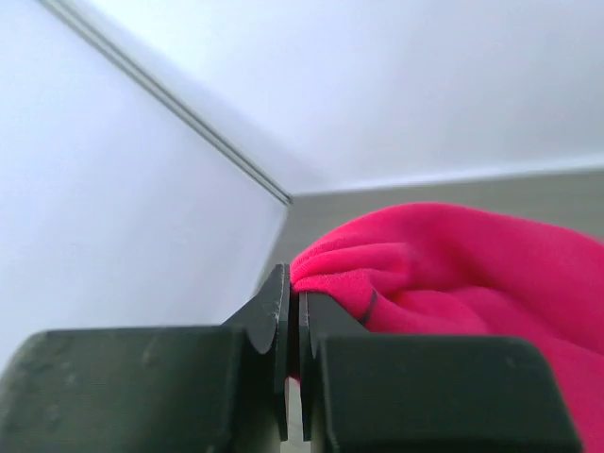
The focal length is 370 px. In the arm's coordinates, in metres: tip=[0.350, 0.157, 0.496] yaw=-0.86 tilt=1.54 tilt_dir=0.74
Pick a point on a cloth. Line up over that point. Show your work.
Cloth: pixel (403, 273)
Spot straight below the gripper: (546, 433)
Gap right in the image ≈ 0.037 m (measured parallel to the ground, though from here the point appears left of the landing spot)
Gap up in the image ≈ -0.005 m (measured parallel to the ground, though from here the point appears above the landing spot)
Image right, in the arm's axes = (cos(yaw), sin(yaw)) = (cos(-0.86), sin(-0.86)) = (0.652, -0.758)
Image up, in the arm's axes = (-sin(yaw), cos(yaw)) = (0.758, 0.652)
Move = gap right · image right + gap up · image up = 0.037 · (0.652, -0.758) + (-0.005) · (0.758, 0.652) = (0.020, -0.031) m
Goal = tip + move = (0.350, 0.157) + (0.020, -0.031) = (0.370, 0.126) m
Distance to move = √(0.020² + (-0.031)²) = 0.037 m
Lined up before the move (within 0.02 m)? 0.037 ≥ 0.02, so no
